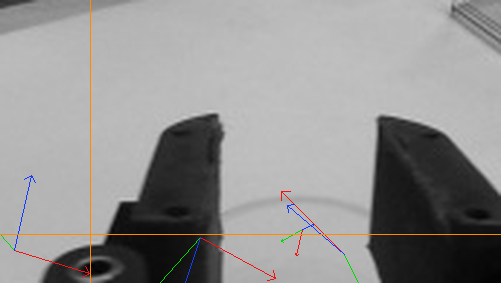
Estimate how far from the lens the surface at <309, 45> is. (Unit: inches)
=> 15.1 in
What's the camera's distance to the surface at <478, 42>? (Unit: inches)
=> 15.4 in
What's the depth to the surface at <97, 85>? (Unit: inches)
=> 13.6 in
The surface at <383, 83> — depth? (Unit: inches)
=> 14.1 in
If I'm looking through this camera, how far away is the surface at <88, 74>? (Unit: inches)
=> 13.9 in
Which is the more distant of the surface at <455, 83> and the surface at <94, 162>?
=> The surface at <455, 83>
